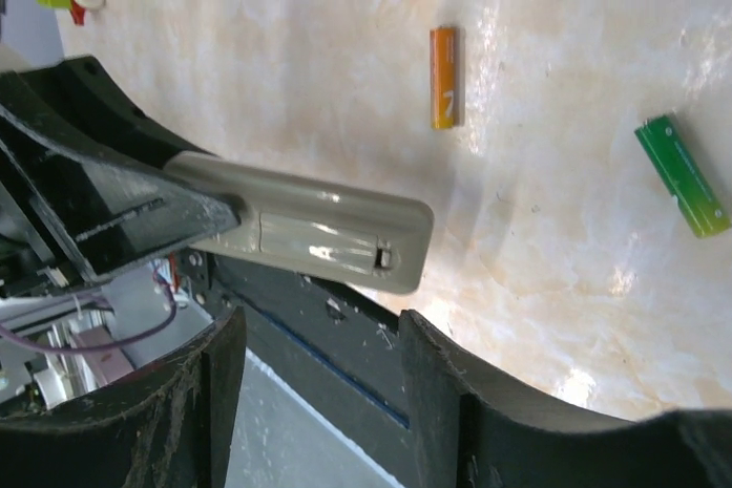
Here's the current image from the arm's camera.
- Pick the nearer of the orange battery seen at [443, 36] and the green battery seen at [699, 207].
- the green battery
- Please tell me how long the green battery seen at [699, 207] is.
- roughly 1.7 inches
